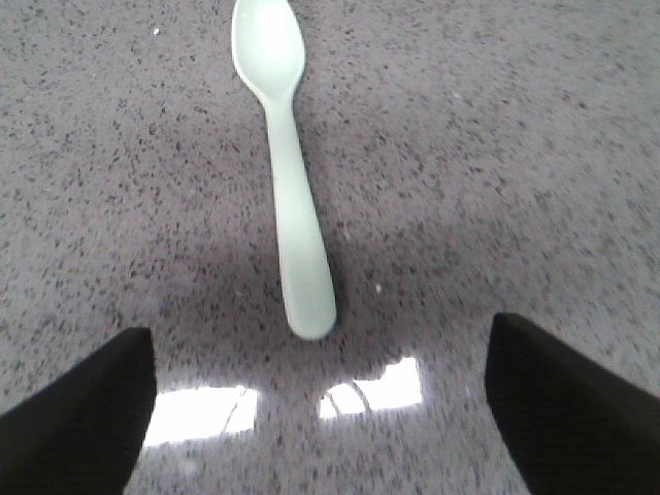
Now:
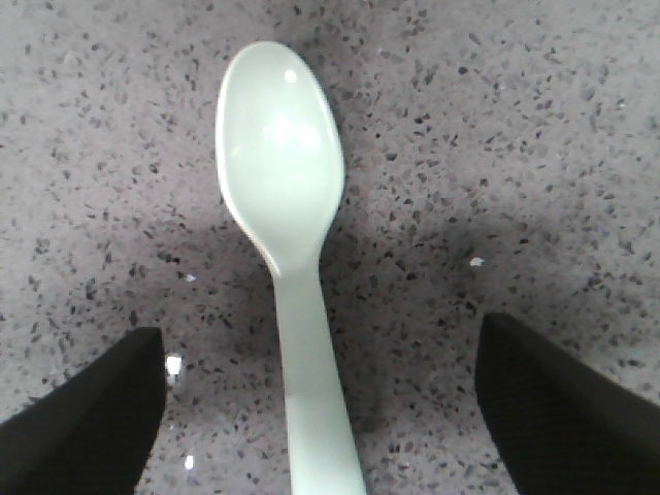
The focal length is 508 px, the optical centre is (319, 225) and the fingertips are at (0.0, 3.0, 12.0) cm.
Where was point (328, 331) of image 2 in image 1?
[299, 145]
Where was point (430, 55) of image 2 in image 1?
out of view
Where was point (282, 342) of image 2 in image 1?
[271, 153]
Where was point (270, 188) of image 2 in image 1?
[262, 58]
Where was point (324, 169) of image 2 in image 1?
[294, 50]
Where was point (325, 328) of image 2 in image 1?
[297, 142]
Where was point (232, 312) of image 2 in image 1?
[239, 143]
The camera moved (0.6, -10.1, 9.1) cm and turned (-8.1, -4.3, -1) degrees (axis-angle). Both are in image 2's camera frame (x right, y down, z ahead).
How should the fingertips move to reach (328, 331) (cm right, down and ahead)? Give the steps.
Same point in image 1: (299, 145)
Lens distortion: small
Without the rotation = (299, 145) rotated by (8.1, 4.3, 1) degrees = (339, 69)
Parallax in y = 69 − 331 = -262 px
Pixels from centre = 69 − 225 = -156 px
Depth = (focal length × move down − pixels from centre × move ahead) / parallax = (508 × (-10.1) − (-156) × 9.1) / (-262) = (-5130.8 − (-1419.6)) / (-262) = -3711.2 / (-262) = 14.2 cm
Right of the camera = (x − centre x) × depth / focal length = (328 − 319) × 14.2 / 508 = 0.3 cm
Down from the camera = (y − centre y) × depth / focal length = (331 − 225) × 14.2 / 508 = 3.0 cm
Offset = (right, down, depth) − fingertips = (0.3, 3.0, 14.2) − (0.0, 3.0, 12.0) = (0.3, 0.0, 2.2) cm
Between the fingers? no
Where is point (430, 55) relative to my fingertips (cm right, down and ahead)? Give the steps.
Same point in image 1: out of view, so can't triangulate
Estimated depth ≈ 14.5 cm
Right of the camera = (x − centre x) × depth / focal length = (430 − 319) × 14.5 / 508 = 3.2 cm
Down from the camera = (y − centre y) × depth / focal length = (55 − 225) × 14.5 / 508 = -4.9 cm
Offset = (right, down, depth) − fingertips = (3.2, -4.9, 14.5) − (0.0, 3.0, 12.0) = (3.2, -7.9, 2.5) cm
Between the fingers? no
